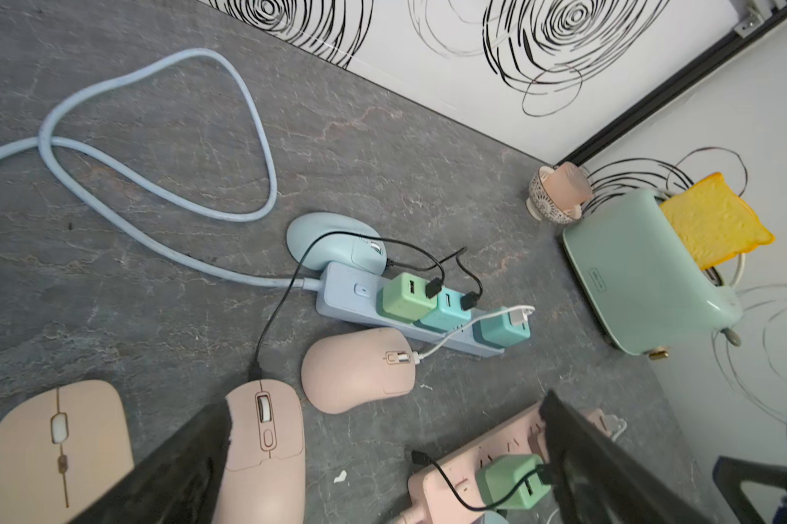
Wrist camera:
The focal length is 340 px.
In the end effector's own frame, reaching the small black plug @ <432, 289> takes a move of 4.3 cm right, 9.7 cm down and 18.4 cm forward.
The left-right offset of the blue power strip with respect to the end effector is 3.3 cm left.
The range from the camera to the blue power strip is 32.1 cm.
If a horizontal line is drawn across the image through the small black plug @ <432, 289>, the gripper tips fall below it.
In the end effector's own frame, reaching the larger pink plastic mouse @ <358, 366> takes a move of 2.1 cm left, 13.8 cm down and 14.0 cm forward.
